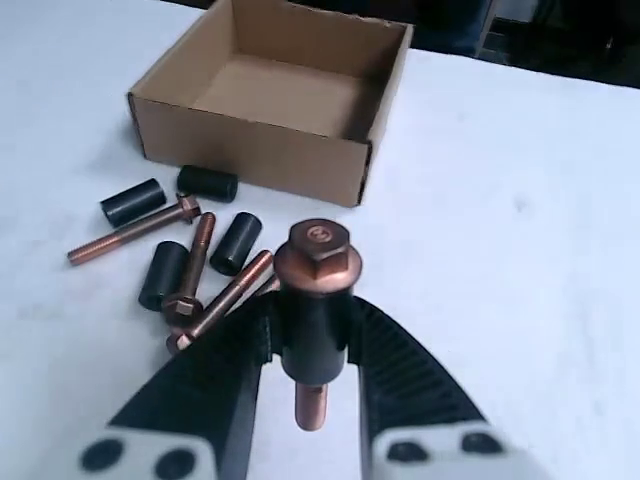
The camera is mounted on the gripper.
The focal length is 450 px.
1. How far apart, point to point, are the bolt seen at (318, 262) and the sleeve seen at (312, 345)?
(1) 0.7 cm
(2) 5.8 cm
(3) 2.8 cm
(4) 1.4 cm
(3) 2.8 cm
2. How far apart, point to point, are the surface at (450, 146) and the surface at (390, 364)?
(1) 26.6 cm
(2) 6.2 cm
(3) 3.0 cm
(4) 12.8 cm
(1) 26.6 cm
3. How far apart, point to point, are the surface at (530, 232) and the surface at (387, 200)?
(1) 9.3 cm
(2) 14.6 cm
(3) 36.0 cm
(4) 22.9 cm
(1) 9.3 cm
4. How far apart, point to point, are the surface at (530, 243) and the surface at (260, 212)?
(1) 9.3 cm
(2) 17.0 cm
(2) 17.0 cm
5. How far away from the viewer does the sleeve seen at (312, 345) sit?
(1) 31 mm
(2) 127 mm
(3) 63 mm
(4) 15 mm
(2) 127 mm
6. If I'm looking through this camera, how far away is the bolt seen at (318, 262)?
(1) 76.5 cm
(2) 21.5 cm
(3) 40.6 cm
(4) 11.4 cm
(4) 11.4 cm
